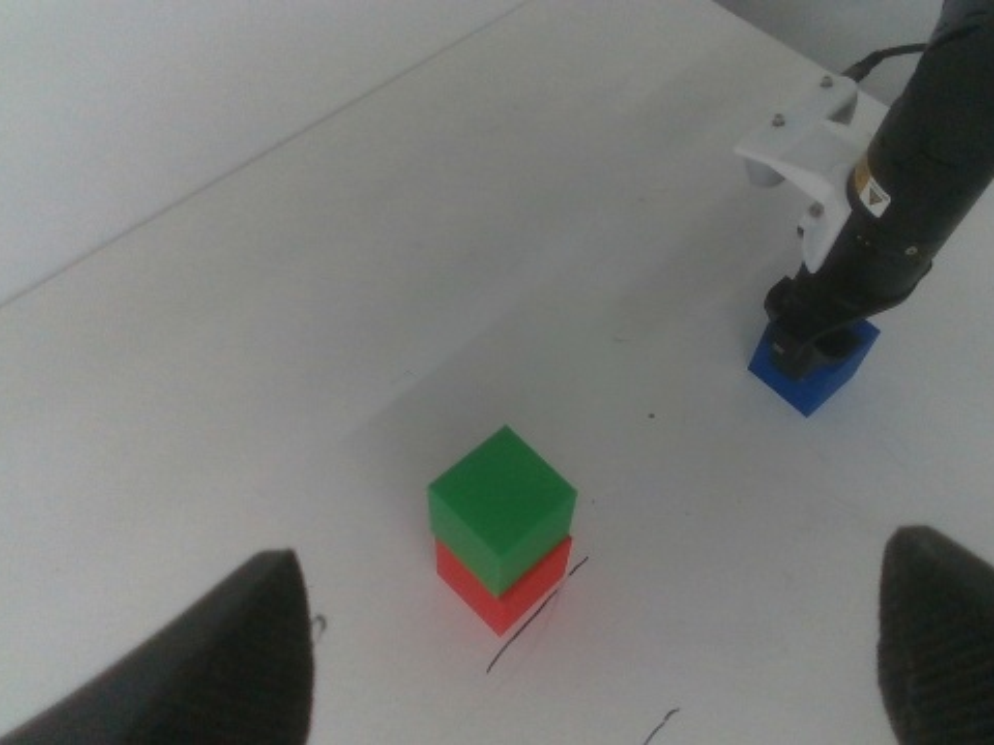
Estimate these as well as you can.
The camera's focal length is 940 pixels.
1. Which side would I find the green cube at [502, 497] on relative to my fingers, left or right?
left
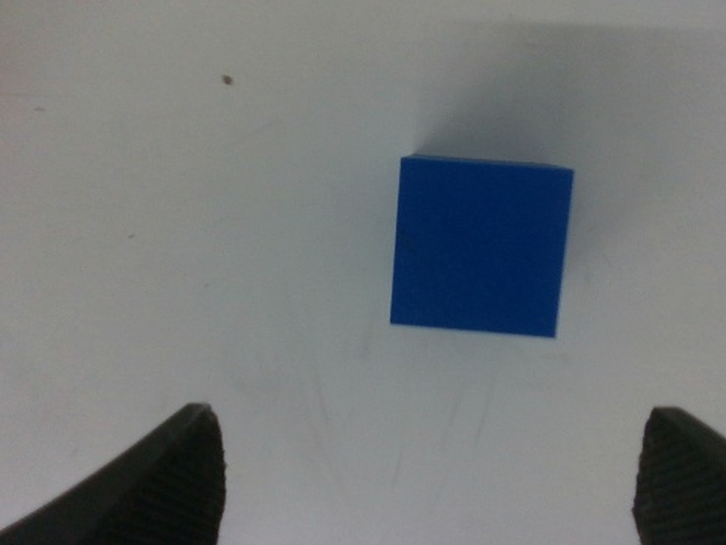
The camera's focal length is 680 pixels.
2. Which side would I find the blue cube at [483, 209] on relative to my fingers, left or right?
right
